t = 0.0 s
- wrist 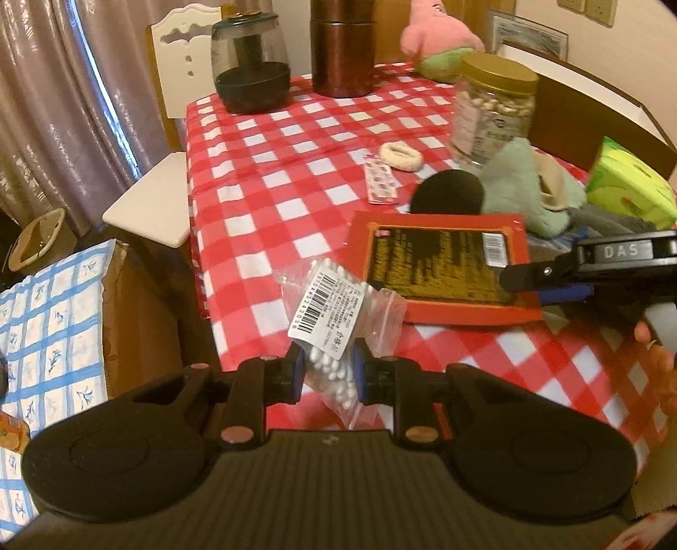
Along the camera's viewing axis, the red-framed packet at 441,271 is 24.2 cm out.
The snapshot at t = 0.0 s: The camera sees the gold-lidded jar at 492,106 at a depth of 27.5 cm.
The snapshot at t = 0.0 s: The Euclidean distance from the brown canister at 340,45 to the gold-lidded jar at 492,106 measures 28.0 cm.
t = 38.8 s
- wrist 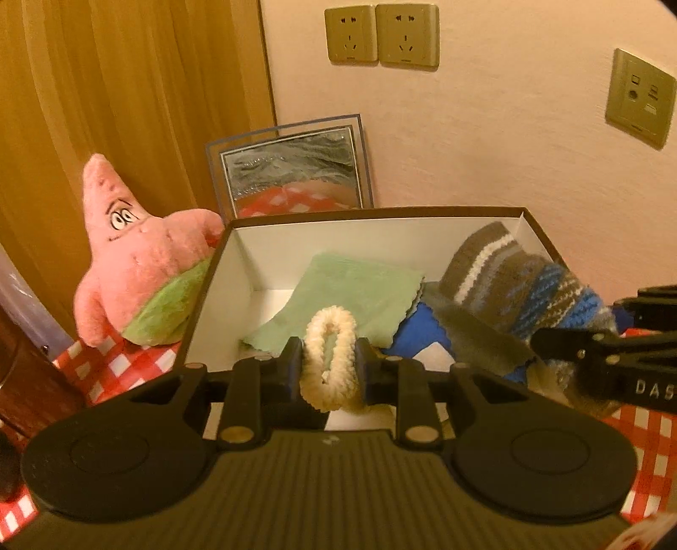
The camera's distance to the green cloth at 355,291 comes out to 33.5 cm.
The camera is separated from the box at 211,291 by 28.1 cm.
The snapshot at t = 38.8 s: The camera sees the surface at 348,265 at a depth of 35.6 cm.
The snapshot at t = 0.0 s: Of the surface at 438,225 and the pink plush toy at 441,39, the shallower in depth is the surface at 438,225.
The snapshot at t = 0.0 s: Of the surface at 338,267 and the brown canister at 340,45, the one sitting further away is the brown canister at 340,45.
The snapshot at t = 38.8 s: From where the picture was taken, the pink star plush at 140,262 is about 29.5 cm away.
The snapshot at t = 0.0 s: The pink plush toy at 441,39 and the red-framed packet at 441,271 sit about 50.2 cm from each other.
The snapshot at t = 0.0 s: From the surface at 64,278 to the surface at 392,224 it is 85.3 cm.
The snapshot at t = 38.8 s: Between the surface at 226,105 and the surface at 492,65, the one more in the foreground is the surface at 492,65.
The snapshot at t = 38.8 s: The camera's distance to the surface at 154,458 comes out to 4.7 cm.
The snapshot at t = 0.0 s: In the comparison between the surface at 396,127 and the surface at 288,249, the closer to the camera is the surface at 288,249.
